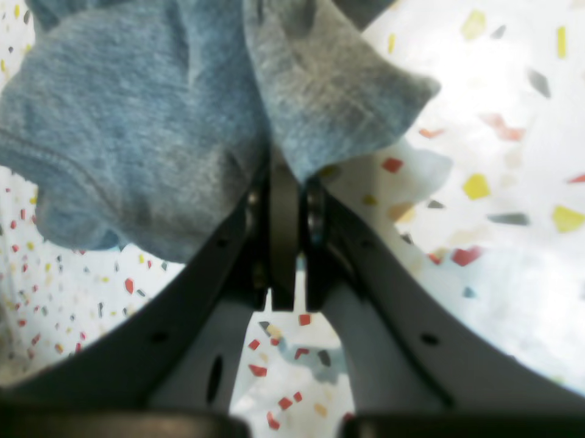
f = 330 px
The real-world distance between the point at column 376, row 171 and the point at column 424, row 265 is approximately 5 cm.
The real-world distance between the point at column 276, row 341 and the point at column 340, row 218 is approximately 14 cm.
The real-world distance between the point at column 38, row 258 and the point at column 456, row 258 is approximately 37 cm.
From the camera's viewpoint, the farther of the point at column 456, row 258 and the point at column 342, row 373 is the point at column 342, row 373.
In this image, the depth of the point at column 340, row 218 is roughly 9 cm.
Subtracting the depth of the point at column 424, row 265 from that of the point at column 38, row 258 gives 16 cm.
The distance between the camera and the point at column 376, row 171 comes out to 17 cm.
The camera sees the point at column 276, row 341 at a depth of 21 cm.
